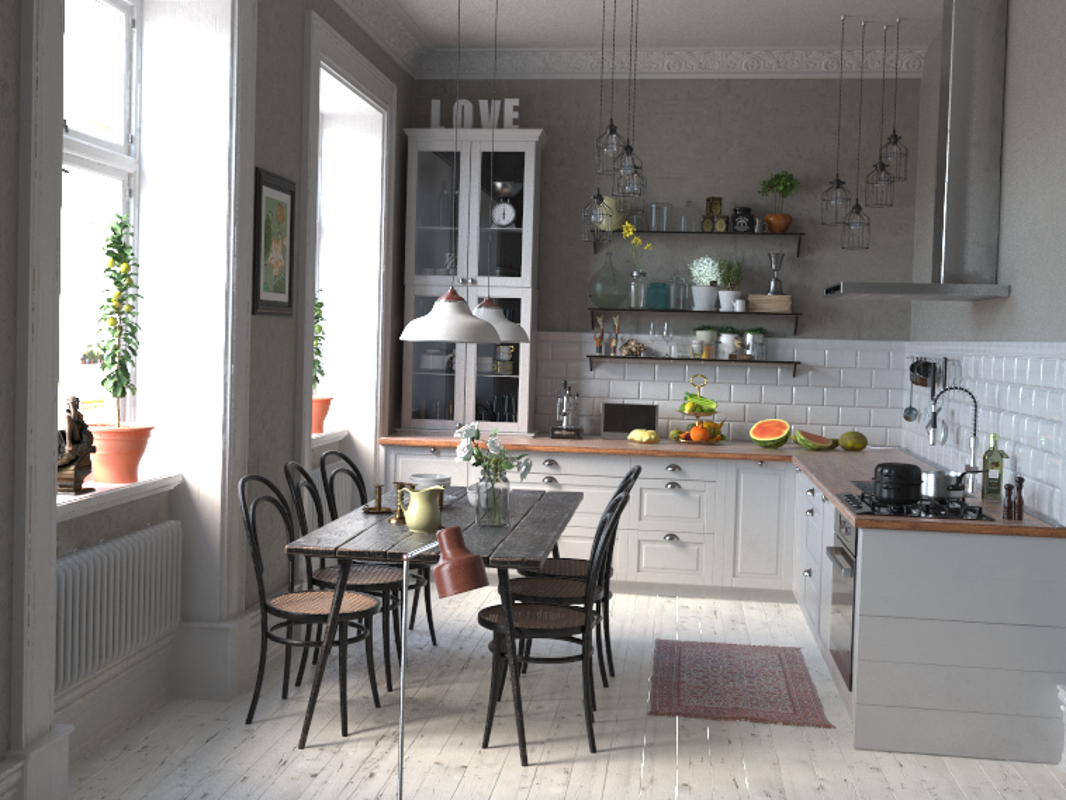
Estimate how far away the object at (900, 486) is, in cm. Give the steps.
Edge pixels: (873, 483), (921, 483)
Real span ≈ 18.3 cm
Apparent span = 921 - 873 = 48 px
Focal length ≈ 1250 px
Distance from the camera = focal length · real span / apparent span = 1250 · 18.3 / 48 = 476.6 cm
